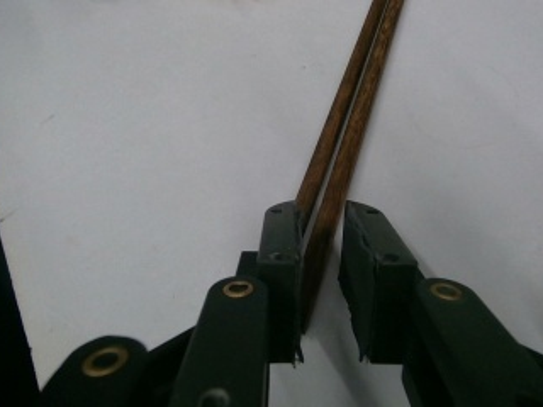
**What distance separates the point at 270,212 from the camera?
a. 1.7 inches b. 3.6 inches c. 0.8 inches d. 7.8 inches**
b. 3.6 inches

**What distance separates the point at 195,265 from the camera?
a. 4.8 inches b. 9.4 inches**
a. 4.8 inches

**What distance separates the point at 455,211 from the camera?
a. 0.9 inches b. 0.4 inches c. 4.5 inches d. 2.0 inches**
c. 4.5 inches

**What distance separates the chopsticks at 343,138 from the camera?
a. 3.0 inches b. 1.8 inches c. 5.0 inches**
c. 5.0 inches

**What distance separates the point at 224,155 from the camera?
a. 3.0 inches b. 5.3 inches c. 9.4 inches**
b. 5.3 inches

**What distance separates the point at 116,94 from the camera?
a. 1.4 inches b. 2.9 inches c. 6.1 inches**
c. 6.1 inches

